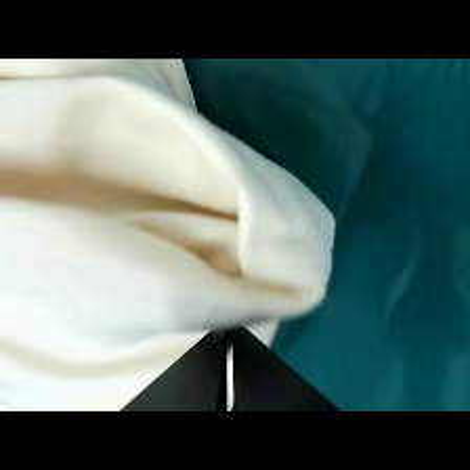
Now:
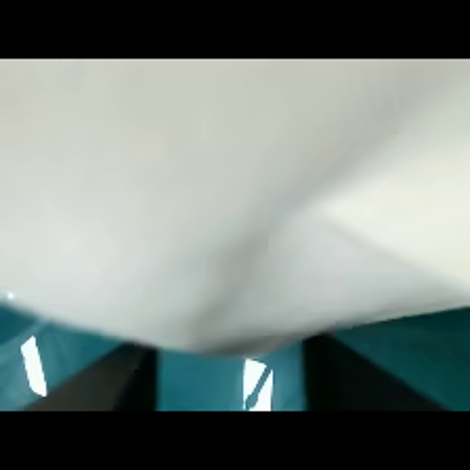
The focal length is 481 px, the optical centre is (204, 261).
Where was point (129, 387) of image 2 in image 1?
on the gripper
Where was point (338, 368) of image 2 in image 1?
on the gripper
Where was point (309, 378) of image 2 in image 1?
on the gripper
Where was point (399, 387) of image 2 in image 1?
on the gripper
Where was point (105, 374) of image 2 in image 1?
on the gripper
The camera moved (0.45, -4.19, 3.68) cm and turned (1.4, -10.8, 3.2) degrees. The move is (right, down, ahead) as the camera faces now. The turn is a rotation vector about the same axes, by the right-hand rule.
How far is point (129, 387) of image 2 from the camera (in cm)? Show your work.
Match in image 1: it moves with the camera, so can't triangulate
Depth by eye ≈ 12.7 cm
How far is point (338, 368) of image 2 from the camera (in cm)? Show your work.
Match in image 1: it moves with the camera, so can't triangulate
Depth by eye ≈ 12.6 cm
